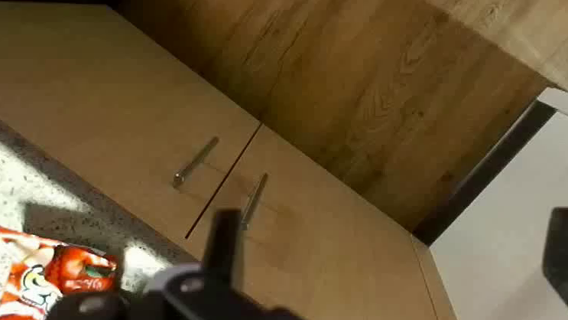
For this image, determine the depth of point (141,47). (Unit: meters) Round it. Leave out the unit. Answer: 1.14
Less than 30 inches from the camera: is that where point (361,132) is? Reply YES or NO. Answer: NO.
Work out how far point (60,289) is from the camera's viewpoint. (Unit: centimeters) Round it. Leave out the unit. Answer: 46
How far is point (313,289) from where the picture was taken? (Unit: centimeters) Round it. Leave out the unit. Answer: 70
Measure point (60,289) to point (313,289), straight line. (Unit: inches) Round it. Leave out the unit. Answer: 13
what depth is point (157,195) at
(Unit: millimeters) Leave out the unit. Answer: 631
